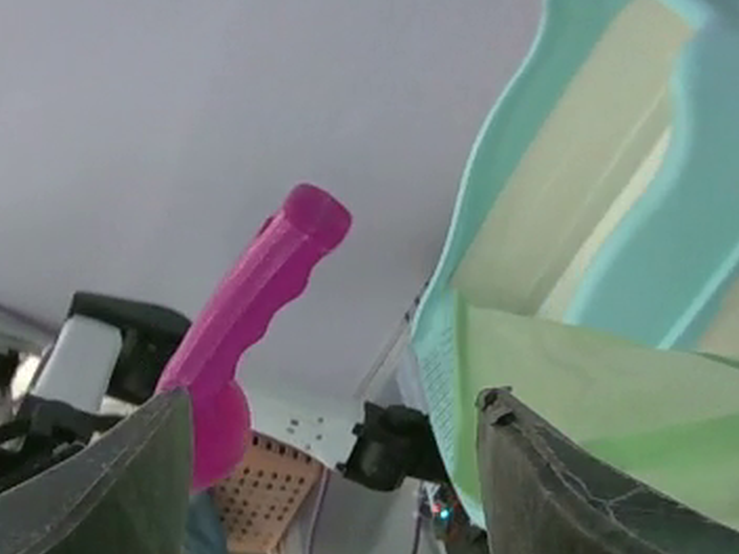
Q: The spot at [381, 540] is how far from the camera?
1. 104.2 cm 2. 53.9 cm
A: 1
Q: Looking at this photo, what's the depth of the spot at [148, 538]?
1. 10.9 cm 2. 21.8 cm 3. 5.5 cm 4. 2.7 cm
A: 1
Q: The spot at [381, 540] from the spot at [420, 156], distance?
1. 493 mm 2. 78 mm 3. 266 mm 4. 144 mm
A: 1
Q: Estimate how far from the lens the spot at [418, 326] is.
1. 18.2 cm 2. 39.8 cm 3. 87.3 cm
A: 3
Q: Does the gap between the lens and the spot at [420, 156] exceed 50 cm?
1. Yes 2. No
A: 1
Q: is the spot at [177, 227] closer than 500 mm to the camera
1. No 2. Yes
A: 1
